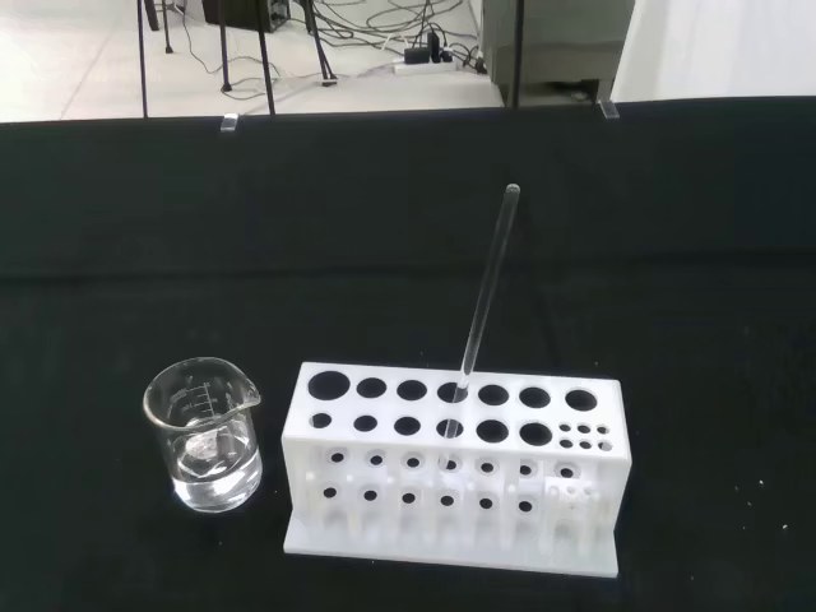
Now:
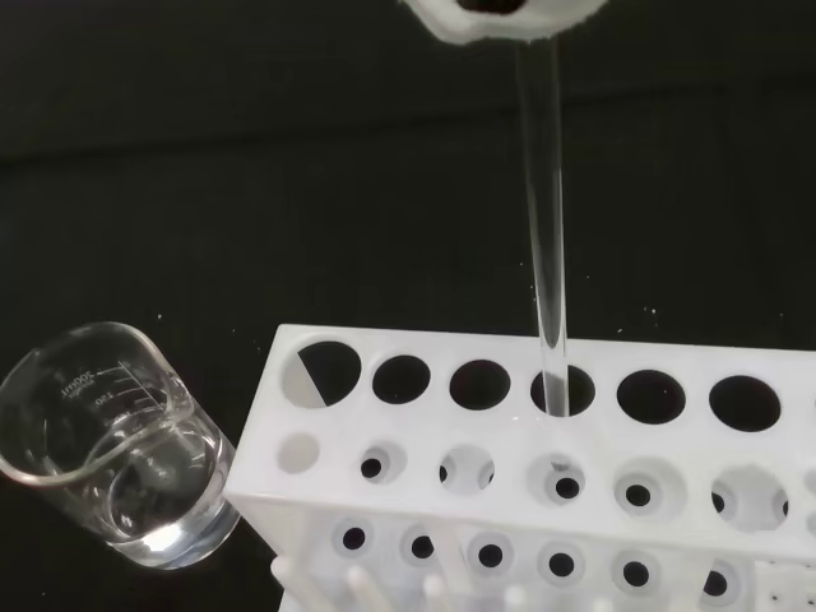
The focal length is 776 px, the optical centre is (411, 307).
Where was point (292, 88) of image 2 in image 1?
[271, 244]
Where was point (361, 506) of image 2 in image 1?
[355, 441]
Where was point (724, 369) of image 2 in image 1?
[526, 384]
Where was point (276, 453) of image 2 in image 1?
[308, 419]
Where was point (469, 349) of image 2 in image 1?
[406, 375]
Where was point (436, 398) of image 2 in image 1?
[390, 395]
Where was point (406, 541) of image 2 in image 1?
[360, 493]
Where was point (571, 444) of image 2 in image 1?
[457, 414]
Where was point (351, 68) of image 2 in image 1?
[310, 235]
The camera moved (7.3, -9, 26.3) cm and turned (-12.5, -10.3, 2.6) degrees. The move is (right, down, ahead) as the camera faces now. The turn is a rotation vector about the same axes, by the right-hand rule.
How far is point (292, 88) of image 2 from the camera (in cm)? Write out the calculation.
In image 1: (271, 244)
Lens distortion: small
Corrected for the turn = (271, 244) rotated by (12.5, 10.3, -2.6) degrees = (403, 73)
Parallax in x = 403 − 292 = 111 px
Pixels from centre = 403 − 411 = -8 px
Depth = (focal length × move right − pixels from centre × move ahead) ÷ parallax = (776 × 7.3 − (-8) × 26.3) ÷ 111 = (5664.8 − (-210.4)) ÷ 111 = 5875.2 ÷ 111 = 52.9 cm
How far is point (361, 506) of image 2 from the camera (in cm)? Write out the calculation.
In image 1: (355, 441)
Lens distortion: small
Corrected for the turn = (355, 441) rotated by (12.5, 10.3, -2.6) degrees = (497, 269)
Parallax in y = 269 − 506 = -237 px
Pixels from centre = 269 − 307 = -38 px
Depth = (focal length × move down − pixels from centre × move ahead) ÷ parallax = (776 × (-9) − (-38) × 26.3) ÷ (-237) = (-6984 − (-999.4)) ÷ (-237) = -5984.6 ÷ (-237) = 25.3 cm
